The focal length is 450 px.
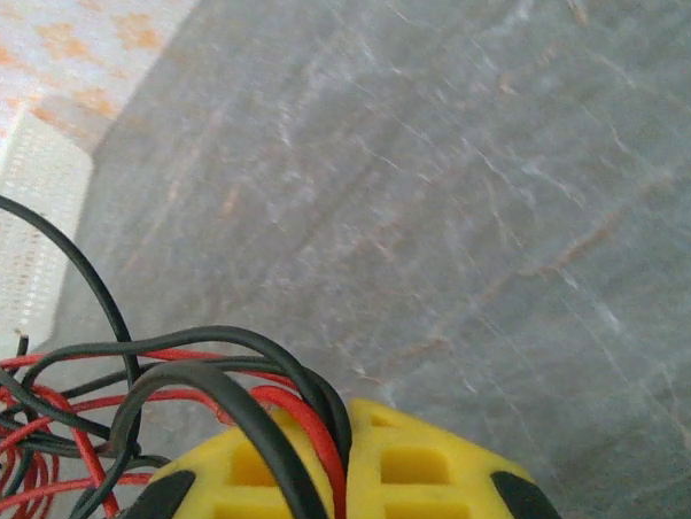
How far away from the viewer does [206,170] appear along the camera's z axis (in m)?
0.341

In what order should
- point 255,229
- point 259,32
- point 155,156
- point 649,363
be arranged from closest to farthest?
point 649,363 → point 255,229 → point 259,32 → point 155,156

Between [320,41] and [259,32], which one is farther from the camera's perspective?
[259,32]

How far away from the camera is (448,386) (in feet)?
0.476

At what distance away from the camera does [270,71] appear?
311 millimetres

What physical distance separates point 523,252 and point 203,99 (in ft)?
1.121

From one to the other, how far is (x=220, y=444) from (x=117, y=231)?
1.498 feet

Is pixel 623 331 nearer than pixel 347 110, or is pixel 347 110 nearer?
pixel 623 331

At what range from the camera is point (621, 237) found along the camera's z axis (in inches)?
4.75

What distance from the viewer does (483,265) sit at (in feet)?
0.487

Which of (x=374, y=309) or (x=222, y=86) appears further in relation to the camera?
(x=222, y=86)

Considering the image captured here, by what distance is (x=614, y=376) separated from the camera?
0.113 m

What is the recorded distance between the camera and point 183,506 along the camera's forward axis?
5.7 cm

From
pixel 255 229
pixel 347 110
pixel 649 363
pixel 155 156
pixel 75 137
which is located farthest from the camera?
pixel 75 137

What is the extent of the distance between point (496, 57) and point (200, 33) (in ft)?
1.294

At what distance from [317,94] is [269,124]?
4.7 centimetres

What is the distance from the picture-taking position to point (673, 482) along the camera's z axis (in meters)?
0.099

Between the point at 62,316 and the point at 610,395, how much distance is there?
0.578 m

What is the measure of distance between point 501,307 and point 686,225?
2.05 inches

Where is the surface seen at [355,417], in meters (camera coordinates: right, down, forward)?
(0.002, 0.029, 0.082)

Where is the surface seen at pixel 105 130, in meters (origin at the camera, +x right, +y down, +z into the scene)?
(-0.363, -0.195, 0.667)

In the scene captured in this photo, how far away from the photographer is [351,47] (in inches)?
9.62

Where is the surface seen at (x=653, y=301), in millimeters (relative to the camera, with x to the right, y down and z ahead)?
(77, 10, 111)
